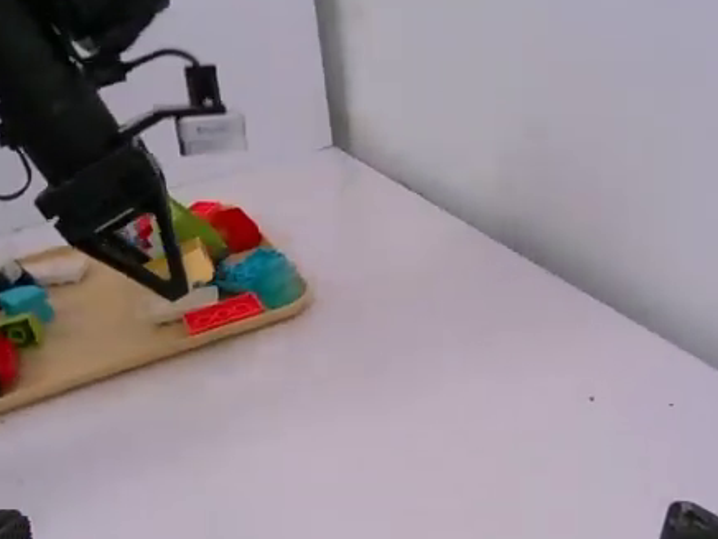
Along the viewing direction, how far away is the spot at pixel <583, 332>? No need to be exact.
The depth of the spot at pixel <583, 332> is 50 cm.

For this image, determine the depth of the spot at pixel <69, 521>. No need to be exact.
From the viewpoint of this photo, the spot at pixel <69, 521> is 37 cm away.

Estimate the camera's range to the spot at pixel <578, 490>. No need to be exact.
The picture puts the spot at pixel <578, 490> at a depth of 36 cm.

